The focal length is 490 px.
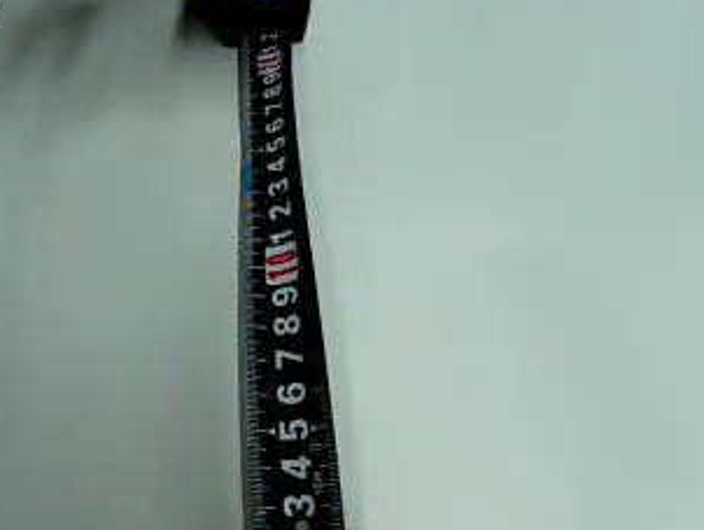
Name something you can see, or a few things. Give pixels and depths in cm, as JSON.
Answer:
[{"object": "blade", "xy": [283, 335], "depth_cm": 13.0}]

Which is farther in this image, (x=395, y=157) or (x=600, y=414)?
(x=395, y=157)

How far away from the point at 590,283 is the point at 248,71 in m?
0.16

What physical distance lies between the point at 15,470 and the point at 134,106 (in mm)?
157

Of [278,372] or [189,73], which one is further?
[189,73]

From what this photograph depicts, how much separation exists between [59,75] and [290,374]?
0.20 meters

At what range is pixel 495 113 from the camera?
20.1cm

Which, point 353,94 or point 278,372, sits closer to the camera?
point 278,372

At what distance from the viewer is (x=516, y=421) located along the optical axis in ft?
0.48

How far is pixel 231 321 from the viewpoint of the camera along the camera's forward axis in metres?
0.15

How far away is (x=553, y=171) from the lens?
18.9 centimetres

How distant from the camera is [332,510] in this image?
10.6cm

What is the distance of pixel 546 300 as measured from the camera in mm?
164

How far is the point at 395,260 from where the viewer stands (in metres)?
0.17

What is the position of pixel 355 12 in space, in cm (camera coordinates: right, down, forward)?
(0.4, -13.0, 23.0)

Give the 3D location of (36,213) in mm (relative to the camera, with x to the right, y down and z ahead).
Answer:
(-127, -25, 171)

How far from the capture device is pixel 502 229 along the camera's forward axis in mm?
175
